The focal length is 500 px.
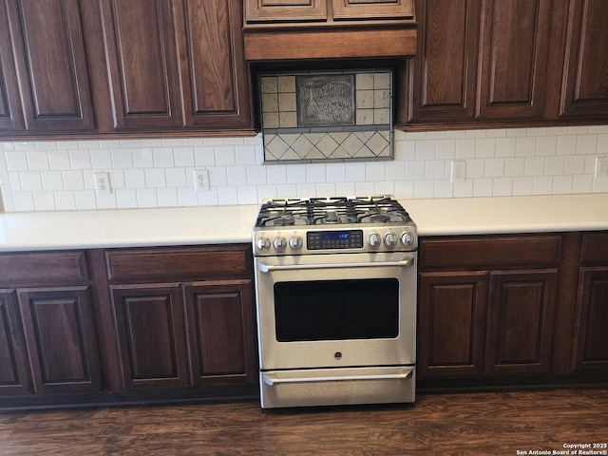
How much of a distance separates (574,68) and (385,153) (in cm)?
98

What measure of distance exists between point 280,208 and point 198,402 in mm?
1039

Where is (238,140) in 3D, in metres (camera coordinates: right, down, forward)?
(-0.35, -0.48, 2.70)

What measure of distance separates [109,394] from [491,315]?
6.11 feet

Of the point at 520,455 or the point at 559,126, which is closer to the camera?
the point at 520,455

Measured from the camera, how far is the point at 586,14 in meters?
2.29

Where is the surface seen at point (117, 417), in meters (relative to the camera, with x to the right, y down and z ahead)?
(-0.89, 0.90, 2.37)

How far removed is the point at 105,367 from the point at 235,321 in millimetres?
659

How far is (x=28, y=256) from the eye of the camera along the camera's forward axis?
86.0 inches

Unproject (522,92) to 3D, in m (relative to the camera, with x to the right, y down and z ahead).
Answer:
(1.04, -0.65, 2.38)

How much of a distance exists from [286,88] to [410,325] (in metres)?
1.36

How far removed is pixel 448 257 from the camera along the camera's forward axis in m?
2.23

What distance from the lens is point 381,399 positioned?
2328 millimetres

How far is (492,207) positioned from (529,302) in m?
0.52

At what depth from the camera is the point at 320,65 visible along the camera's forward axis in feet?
8.54

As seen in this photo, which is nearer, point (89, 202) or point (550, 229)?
point (550, 229)

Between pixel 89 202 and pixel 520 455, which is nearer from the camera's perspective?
pixel 520 455

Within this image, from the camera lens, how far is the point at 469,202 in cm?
267

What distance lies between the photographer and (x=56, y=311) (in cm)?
225

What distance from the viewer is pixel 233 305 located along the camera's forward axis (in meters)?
2.26

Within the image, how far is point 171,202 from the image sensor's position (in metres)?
2.75
